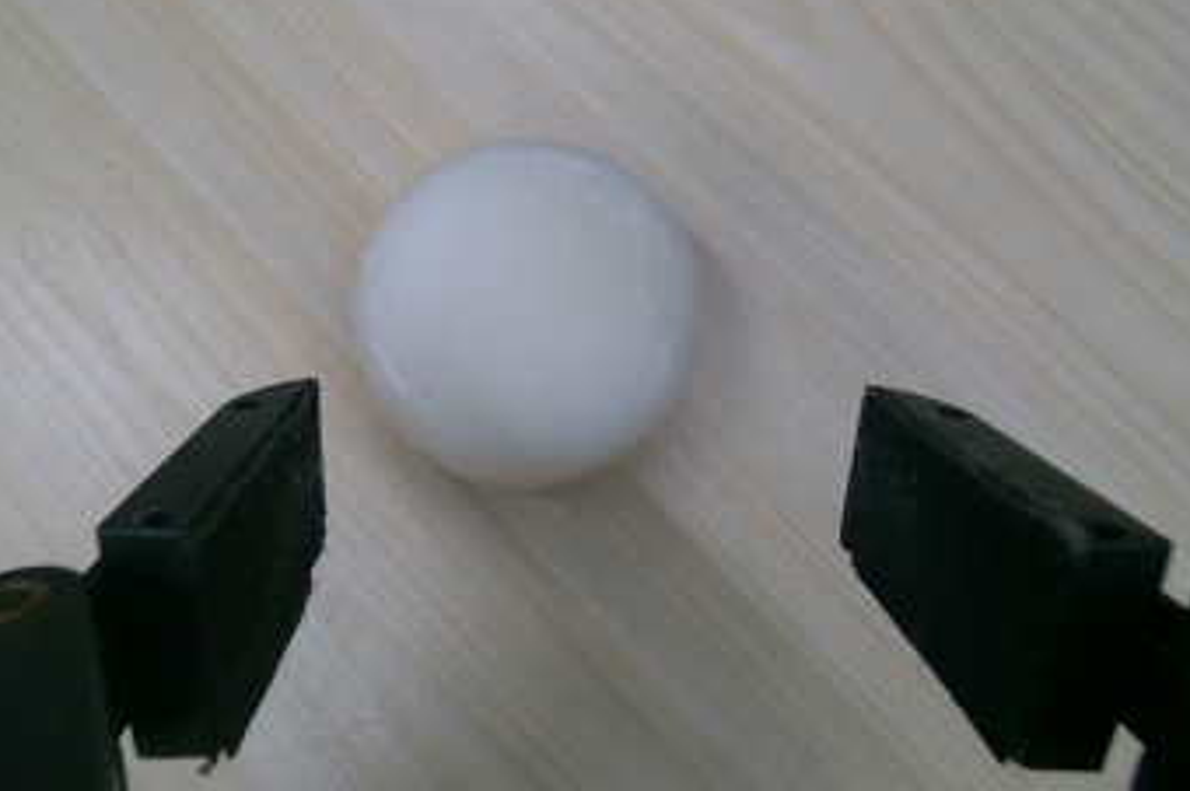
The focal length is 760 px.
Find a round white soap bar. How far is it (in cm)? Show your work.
Position in the image: (530, 267)
Edge pixels: (431, 456), (624, 168)
Apparent size = sqrt((624 - 431)^2 + (456 - 168)^2) = 347 px
Physical size ≈ 6.3 cm
Distance = focal length * physical size / apparent size = 760 * 6.3 / 347 = 13.8 cm
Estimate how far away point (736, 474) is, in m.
0.165
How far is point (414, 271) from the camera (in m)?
0.134
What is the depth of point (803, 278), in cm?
17.0
